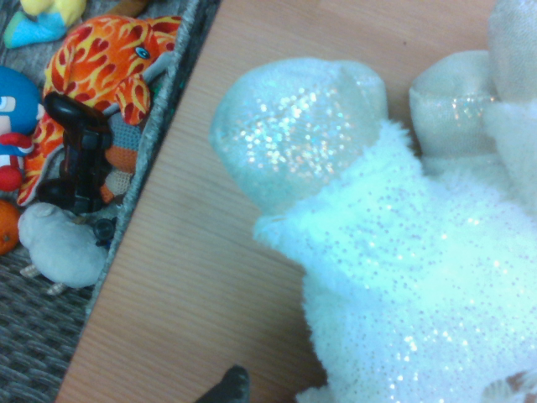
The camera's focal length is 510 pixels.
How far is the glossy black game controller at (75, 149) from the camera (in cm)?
62.2
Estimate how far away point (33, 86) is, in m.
0.633
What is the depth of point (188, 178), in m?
0.199
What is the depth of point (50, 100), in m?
0.582
